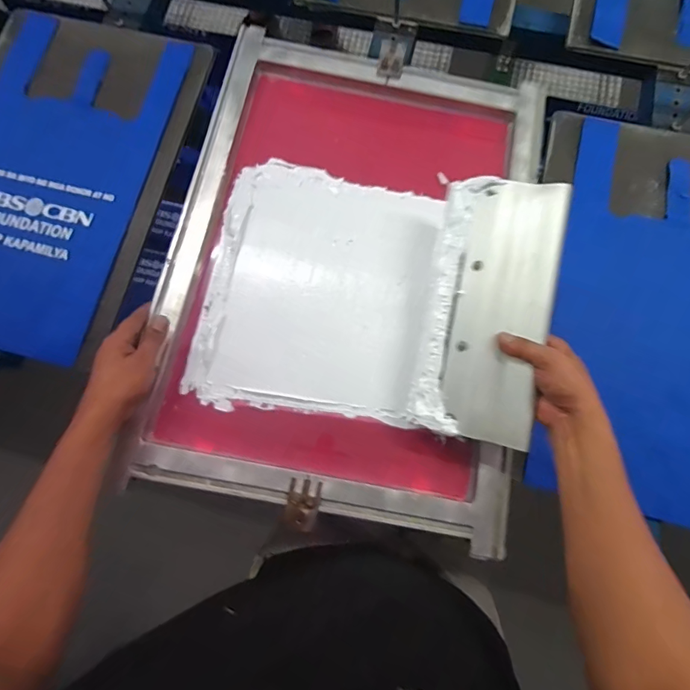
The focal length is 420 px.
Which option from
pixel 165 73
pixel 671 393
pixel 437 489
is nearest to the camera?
pixel 437 489

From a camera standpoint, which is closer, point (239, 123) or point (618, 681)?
point (618, 681)

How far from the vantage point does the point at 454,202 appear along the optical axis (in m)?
0.510

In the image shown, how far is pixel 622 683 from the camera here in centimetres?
33.3

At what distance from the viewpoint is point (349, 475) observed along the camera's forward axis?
1.825ft

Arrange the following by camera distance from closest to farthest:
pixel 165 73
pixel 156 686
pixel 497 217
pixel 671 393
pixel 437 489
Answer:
pixel 156 686 < pixel 497 217 < pixel 437 489 < pixel 671 393 < pixel 165 73

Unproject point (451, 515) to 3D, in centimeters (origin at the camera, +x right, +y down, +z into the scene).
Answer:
(13.0, 20.2, 52.4)

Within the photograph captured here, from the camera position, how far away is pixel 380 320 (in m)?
0.574

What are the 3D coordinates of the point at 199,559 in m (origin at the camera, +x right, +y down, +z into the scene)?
(-0.283, 0.417, 0.884)

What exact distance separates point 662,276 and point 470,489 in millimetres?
459

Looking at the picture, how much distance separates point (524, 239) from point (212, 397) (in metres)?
0.430

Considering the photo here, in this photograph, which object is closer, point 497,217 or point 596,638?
point 596,638

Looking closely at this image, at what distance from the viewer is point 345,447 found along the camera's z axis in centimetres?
55.7

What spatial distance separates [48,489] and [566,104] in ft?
4.100

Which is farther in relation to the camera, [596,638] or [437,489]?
[437,489]

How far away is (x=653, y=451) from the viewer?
0.619 meters

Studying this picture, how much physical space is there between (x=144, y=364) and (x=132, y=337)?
4.5 centimetres

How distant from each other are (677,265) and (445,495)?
1.669ft

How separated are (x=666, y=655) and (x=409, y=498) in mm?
263

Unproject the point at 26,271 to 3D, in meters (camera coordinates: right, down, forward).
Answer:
(-0.550, -0.131, 0.743)

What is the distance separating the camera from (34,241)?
72.2 cm

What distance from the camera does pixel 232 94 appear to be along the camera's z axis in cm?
60.0

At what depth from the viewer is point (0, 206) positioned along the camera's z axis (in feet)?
2.361
